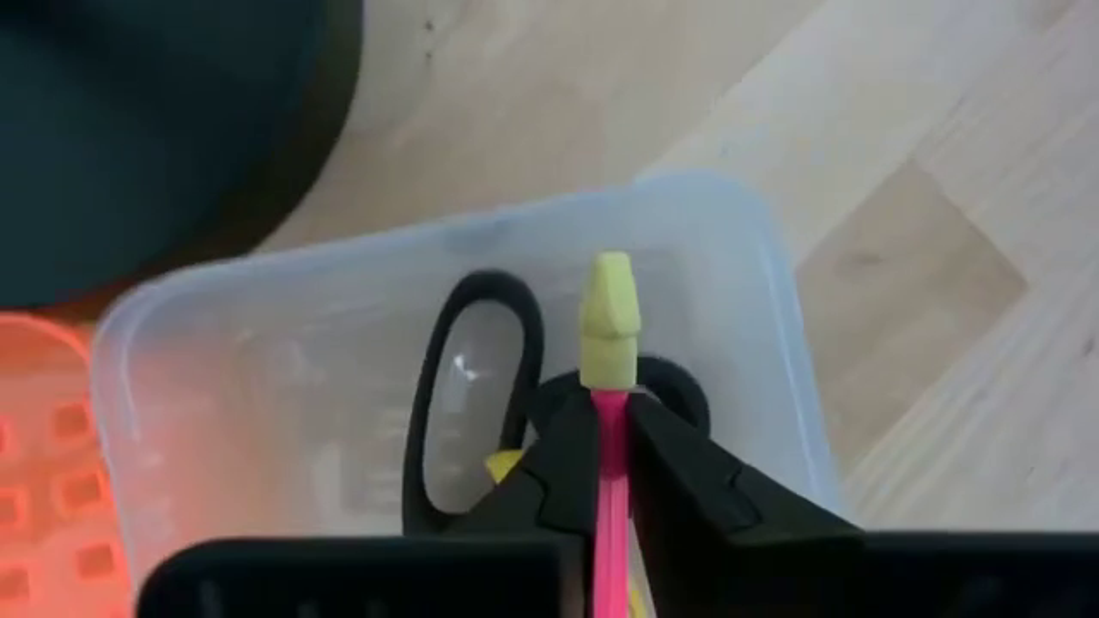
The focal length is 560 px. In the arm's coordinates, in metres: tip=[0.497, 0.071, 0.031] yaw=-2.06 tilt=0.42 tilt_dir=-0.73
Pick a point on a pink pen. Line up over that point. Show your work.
Pink pen: at (608, 351)
Where the gripper would land: (585, 399)
Offset right in the image ≈ -0.002 m
Offset up in the image ≈ 0.012 m
Image right, in the arm's axes = (cos(yaw), sin(yaw)) = (cos(-2.06), sin(-2.06)) = (-0.470, -0.883)
Image up, in the arm's axes = (-sin(yaw), cos(yaw)) = (0.883, -0.470)
Move = offset right · image right + offset up · image up = -0.002 · (-0.470, -0.883) + 0.012 · (0.883, -0.470) = (0.012, -0.004) m
New position = tip + move = (0.497, 0.071) + (0.012, -0.004) = (0.509, 0.067) m
Distance to move = √(0.012² + (-0.004)²) = 0.013 m
Lined up to begin with (within 0.02 m)? 0.013 < 0.02, so yes
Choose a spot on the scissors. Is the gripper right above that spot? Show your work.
Scissors: at (467, 387)
Where the gripper would land: (585, 399)
Offset right in the image ≈ -0.028 m
Offset up in the image ≈ 0.003 m
Image right, in the arm's axes = (cos(yaw), sin(yaw)) = (cos(-2.06), sin(-2.06)) = (-0.470, -0.883)
Image up, in the arm's axes = (-sin(yaw), cos(yaw)) = (0.883, -0.470)
Move = offset right · image right + offset up · image up = -0.028 · (-0.470, -0.883) + 0.003 · (0.883, -0.470) = (0.016, 0.023) m
New position = tip + move = (0.497, 0.071) + (0.016, 0.023) = (0.513, 0.094) m
Distance to move = √(0.016² + 0.023²) = 0.028 m
Lined up (within 0.02 m)? 0.028 ≥ 0.02, so no
